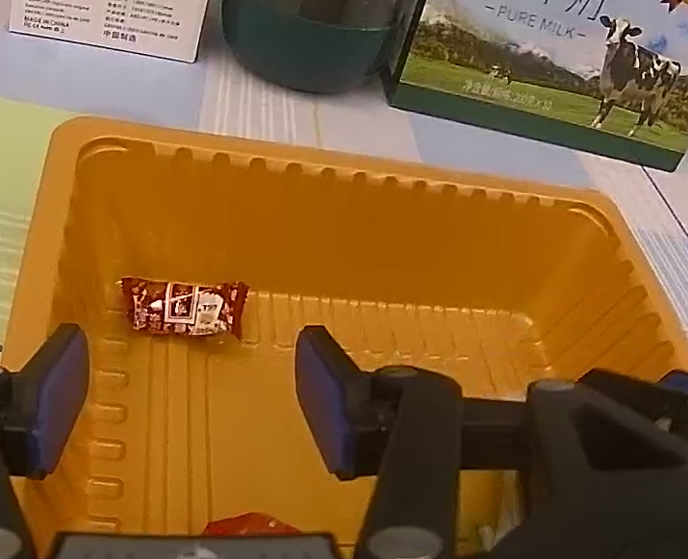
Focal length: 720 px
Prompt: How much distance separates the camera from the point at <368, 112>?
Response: 49.6cm

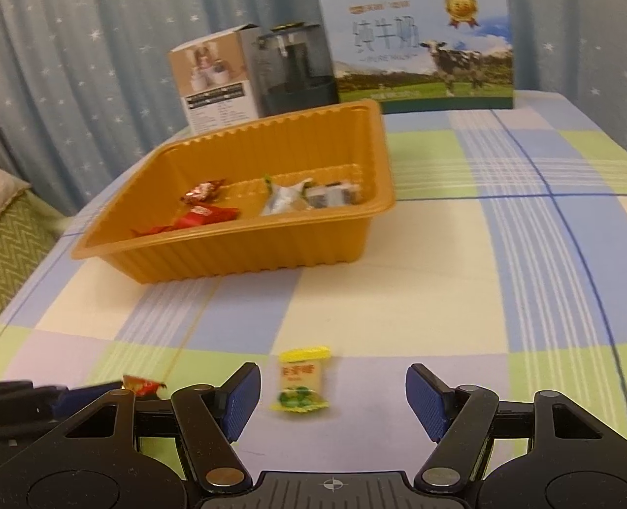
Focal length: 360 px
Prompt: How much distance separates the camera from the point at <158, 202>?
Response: 39.4cm

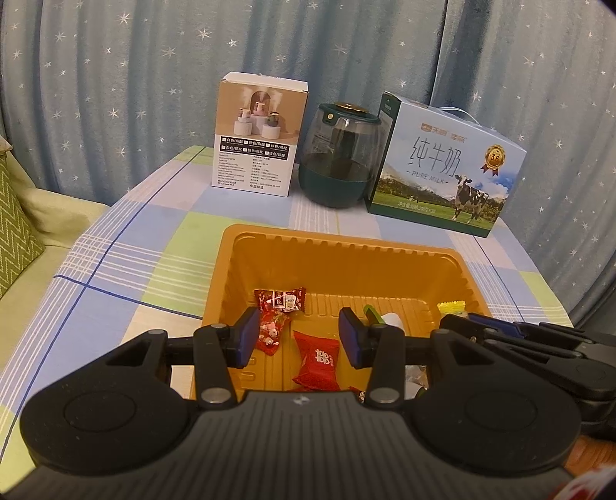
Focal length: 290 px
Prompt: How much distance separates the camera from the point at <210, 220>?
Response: 40.0cm

